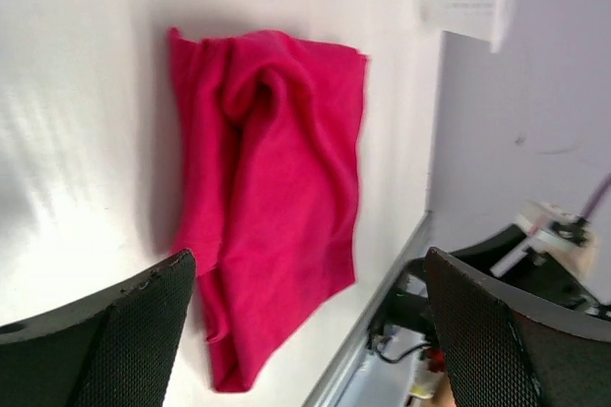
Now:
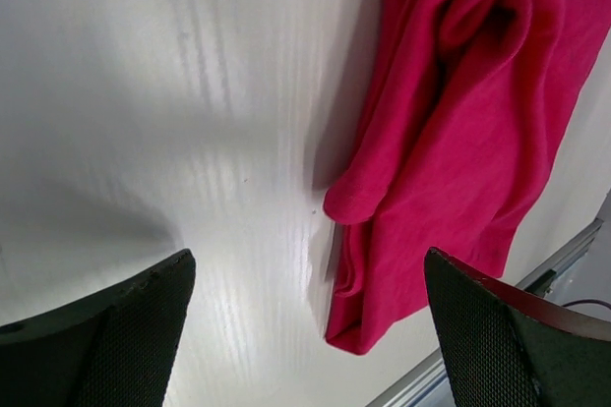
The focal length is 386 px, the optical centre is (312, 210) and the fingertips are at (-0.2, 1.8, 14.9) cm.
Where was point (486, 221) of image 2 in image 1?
[325, 239]
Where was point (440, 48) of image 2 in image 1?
[229, 118]
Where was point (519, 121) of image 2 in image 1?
[316, 157]
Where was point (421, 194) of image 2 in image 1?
[253, 234]
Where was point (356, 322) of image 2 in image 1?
[236, 362]
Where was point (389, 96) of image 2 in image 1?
[196, 163]
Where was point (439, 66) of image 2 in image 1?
[233, 131]
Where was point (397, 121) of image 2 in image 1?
[210, 180]
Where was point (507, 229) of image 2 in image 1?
[345, 241]
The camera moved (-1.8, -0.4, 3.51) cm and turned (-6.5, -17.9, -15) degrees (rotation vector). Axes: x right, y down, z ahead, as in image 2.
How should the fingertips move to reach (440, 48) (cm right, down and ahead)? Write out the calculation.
In image 1: (229, 118)
Lens distortion: small
Without the rotation = (229, 118) rotated by (6.5, 17.9, 15) degrees = (382, 68)
Disparity in x = 382 − 440 = -58 px
Pixels from centre = 382 − 312 = 70 px
Depth = (focal length × move right − pixels from centre × move ahead) / disparity = (386 × (-1.8) − 70 × 3.51) / (-58) = (-694.8 − 245.7) / (-58) = -940.5 / (-58) = 16.2 cm
Right of the camera = (x − centre x) × depth / focal length = (440 − 312) × 16.2 / 386 = 5.4 cm
Down from the camera = (y − centre y) × depth / focal length = (48 − 210) × 16.2 / 386 = -6.8 cm
Offset = (right, down, depth) − fingertips = (5.4, -6.8, 16.2) − (-0.2, 1.8, 14.9) = (5.6, -8.6, 1.3) cm
Would the fingertips close on that exact spot? no
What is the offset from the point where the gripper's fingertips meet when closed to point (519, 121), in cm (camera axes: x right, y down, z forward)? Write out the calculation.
In image 1: (316, 157)
Lens distortion: small
Without the rotation = (316, 157) rotated by (6.5, 17.9, 15) degrees = (463, 127)
Disparity in x = 463 − 519 = -56 px
Pixels from centre = 463 − 312 = 151 px
Depth = (focal length × move right − pixels from centre × move ahead) / disparity = (386 × (-1.8) − 151 × 3.51) / (-56) = (-694.8 − 530.01) / (-56) = -1224.81 / (-56) = 21.9 cm
Right of the camera = (x − centre x) × depth / focal length = (519 − 312) × 21.9 / 386 = 11.7 cm
Down from the camera = (y − centre y) × depth / focal length = (121 − 210) × 21.9 / 386 = -5.0 cm
Offset = (right, down, depth) − fingertips = (11.7, -5.0, 21.9) − (-0.2, 1.8, 14.9) = (11.9, -6.8, 7.0) cm
Would the fingertips close on that exact spot? no
